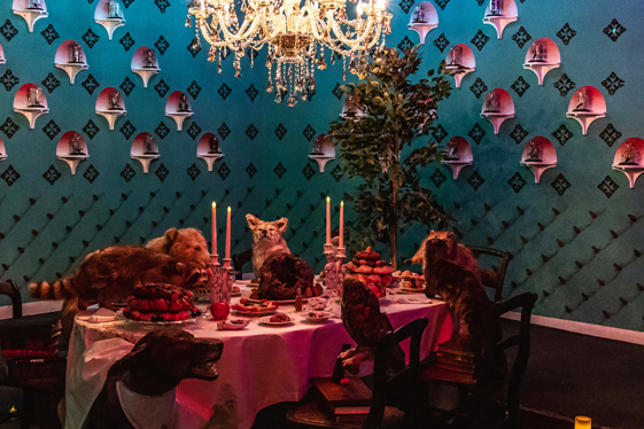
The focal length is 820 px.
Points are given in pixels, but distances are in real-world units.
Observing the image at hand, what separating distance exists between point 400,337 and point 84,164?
513cm

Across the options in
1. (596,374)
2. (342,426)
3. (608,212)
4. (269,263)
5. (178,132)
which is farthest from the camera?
(178,132)

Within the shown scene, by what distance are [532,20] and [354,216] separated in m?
2.39

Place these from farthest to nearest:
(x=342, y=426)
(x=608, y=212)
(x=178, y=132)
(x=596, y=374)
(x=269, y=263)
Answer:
1. (x=178, y=132)
2. (x=608, y=212)
3. (x=596, y=374)
4. (x=269, y=263)
5. (x=342, y=426)

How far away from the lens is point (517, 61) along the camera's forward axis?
7176 millimetres

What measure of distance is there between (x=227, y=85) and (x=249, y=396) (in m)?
5.68

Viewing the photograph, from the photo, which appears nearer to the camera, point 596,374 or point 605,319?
point 596,374

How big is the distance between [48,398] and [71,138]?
4043 mm

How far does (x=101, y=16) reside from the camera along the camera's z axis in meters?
7.49

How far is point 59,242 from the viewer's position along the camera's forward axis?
7385 millimetres

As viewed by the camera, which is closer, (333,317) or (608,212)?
(333,317)

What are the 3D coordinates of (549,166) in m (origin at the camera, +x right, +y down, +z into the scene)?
(1.90, -0.40, 7.02)

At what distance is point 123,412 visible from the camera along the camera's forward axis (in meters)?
2.94

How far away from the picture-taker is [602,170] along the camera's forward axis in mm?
6755

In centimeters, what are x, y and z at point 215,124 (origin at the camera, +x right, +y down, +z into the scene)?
(-112, -94, 852)

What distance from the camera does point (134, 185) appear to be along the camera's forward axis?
25.8 feet

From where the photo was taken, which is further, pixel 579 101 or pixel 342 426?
pixel 579 101

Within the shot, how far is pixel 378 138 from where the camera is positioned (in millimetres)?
6764

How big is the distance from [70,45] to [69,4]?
38 centimetres

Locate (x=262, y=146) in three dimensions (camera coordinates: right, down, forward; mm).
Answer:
(-658, -745, 8946)

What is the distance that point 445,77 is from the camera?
24.6 feet

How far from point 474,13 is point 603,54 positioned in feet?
4.02

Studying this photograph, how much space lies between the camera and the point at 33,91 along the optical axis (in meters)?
7.08
